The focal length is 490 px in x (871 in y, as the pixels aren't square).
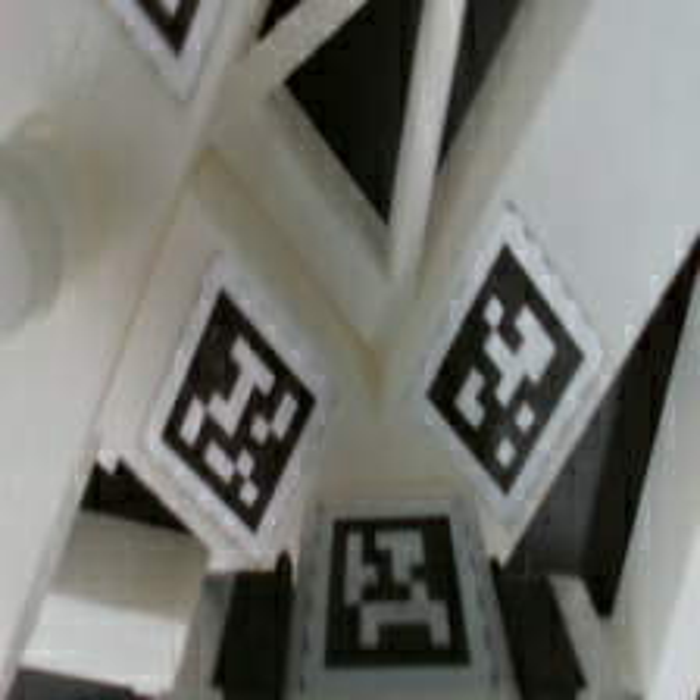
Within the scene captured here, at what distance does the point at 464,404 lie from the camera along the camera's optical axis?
86mm

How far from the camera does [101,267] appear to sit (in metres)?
0.08

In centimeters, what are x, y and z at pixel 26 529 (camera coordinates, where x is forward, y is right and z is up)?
(9.0, -6.0, -1.9)

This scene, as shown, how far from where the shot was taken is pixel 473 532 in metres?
0.08

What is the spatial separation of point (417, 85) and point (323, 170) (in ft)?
0.06

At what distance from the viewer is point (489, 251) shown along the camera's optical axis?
0.08 m

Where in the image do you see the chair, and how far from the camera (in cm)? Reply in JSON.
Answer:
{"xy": [235, 401], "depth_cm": 8.5}

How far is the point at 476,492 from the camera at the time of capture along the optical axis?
9.0 cm

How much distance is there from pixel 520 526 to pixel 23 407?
0.290 ft

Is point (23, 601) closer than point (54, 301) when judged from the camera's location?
No

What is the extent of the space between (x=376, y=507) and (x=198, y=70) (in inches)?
1.87

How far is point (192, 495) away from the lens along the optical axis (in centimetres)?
8.9

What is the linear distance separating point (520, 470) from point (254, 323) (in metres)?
0.05

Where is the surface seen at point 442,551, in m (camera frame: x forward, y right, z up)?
(0.075, 0.013, -0.018)

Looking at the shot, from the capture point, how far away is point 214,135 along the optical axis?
0.08 meters

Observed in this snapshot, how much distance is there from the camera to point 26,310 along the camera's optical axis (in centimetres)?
6.8
